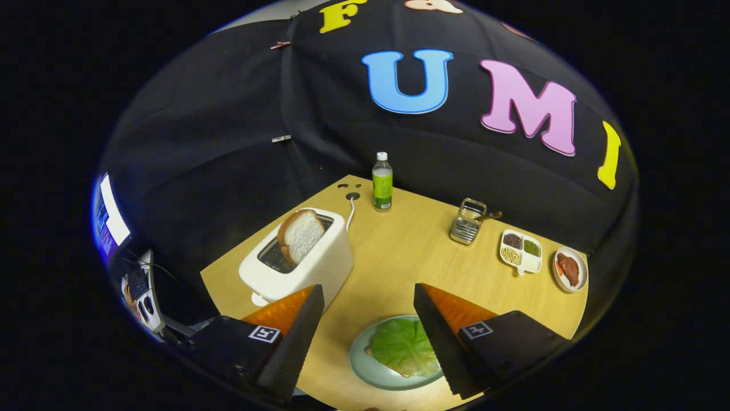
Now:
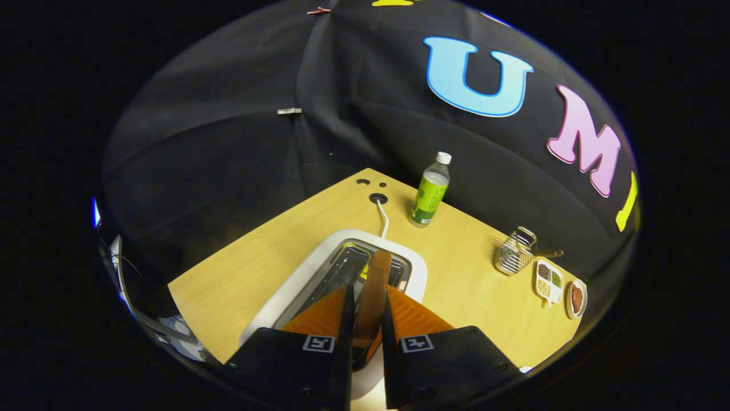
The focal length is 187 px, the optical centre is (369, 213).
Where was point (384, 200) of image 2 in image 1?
[357, 196]
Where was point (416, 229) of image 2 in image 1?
[379, 213]
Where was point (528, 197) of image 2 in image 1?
[483, 174]
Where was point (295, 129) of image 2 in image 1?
[288, 152]
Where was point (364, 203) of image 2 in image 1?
[341, 201]
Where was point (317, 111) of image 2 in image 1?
[303, 135]
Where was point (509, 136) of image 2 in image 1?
[446, 124]
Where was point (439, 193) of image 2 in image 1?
[385, 182]
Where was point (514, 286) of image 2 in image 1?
[473, 255]
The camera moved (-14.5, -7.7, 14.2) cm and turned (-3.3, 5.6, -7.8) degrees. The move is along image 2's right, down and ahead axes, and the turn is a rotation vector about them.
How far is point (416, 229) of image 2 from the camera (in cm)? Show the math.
In image 1: (379, 213)
Lens distortion: small
Corrected for the turn = (379, 213) rotated by (3.3, -5.6, 7.8) degrees = (361, 202)
Disparity in x = 361 - 416 = -55 px
Pixels from centre = 361 - 369 = -8 px
Depth = (focal length * move right - pixels from centre * move ahead) / disparity = (187 * (-14.5) - (-8) * 14.2) / (-55) = (-2711.5 - (-113.6)) / (-55) = -2597.9 / (-55) = 47.2 cm
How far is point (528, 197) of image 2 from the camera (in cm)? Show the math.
In image 1: (483, 174)
Lens distortion: too large to triangulate
Depth ~ 42.6 cm
